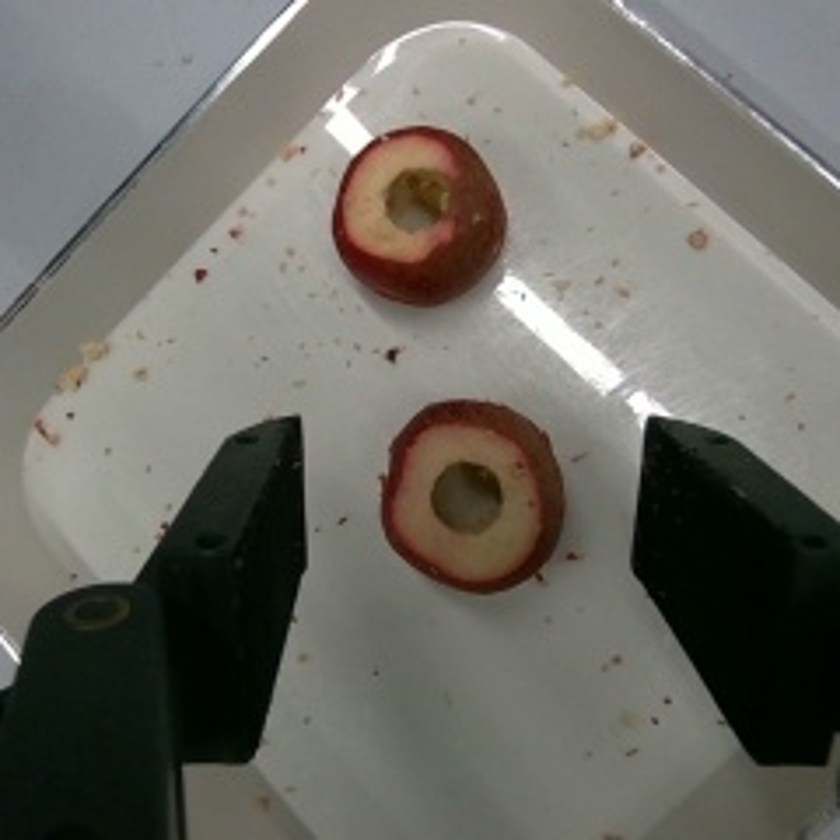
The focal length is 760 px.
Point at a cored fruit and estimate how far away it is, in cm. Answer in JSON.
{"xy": [470, 495], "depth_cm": 11.8}
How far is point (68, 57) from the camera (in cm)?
16.1
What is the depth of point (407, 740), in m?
0.134
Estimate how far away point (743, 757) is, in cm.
12.3
